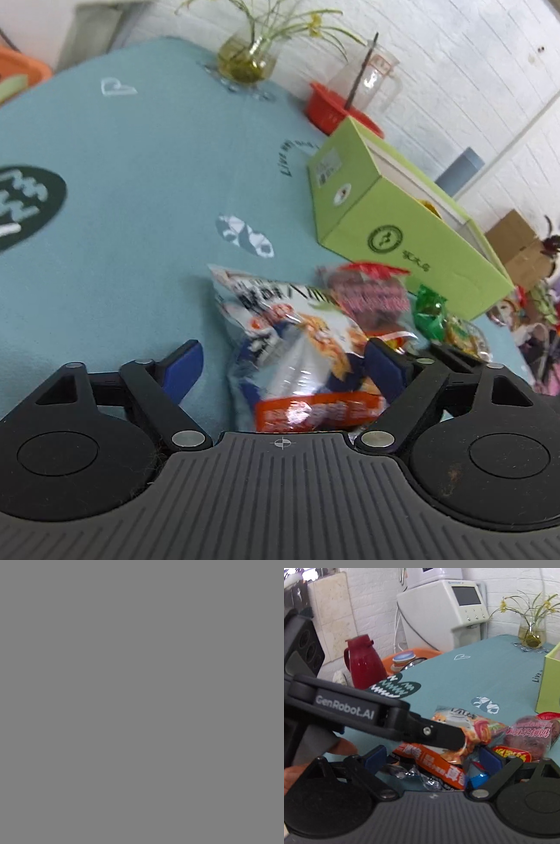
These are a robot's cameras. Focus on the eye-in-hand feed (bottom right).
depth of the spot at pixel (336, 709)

~71 mm.

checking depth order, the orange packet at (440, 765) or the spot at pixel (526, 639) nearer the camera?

The orange packet at (440, 765).

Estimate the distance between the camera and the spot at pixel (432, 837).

~34 mm.

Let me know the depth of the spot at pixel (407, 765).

~133 mm.

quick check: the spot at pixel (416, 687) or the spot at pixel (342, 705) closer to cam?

The spot at pixel (342, 705).

